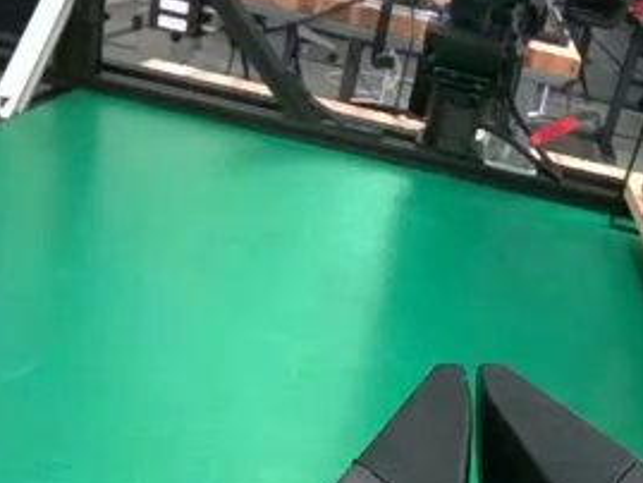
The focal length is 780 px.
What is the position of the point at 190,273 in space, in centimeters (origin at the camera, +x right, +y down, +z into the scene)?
(-7.7, 2.0, 47.9)

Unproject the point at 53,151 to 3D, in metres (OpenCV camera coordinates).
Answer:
(-0.199, -0.067, 0.618)

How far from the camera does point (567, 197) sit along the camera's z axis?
0.712 meters

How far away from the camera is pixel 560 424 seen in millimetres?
82

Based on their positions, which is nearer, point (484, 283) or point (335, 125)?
point (484, 283)

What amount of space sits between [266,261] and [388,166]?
0.824 feet

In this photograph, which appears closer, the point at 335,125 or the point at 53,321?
the point at 53,321

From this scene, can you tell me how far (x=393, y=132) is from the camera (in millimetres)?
758

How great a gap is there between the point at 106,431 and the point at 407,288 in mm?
225

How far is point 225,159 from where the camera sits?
26.08 inches

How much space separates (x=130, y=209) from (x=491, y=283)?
250 millimetres

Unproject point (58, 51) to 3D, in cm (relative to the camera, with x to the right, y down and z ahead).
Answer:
(-24.2, -17.7, 76.7)

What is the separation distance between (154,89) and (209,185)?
207 millimetres

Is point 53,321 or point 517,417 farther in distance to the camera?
point 53,321

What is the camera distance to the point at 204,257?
50.1cm

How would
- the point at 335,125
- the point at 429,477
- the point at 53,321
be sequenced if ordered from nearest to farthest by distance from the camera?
the point at 429,477, the point at 53,321, the point at 335,125

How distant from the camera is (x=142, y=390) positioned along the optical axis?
37.1cm

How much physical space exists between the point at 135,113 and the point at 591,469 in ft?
2.311

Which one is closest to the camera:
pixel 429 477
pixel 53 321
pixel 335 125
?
pixel 429 477

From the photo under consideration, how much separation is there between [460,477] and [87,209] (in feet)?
1.624

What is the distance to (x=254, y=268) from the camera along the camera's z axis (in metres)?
0.497

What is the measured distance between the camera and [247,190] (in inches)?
24.03

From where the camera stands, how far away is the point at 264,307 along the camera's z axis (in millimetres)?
456
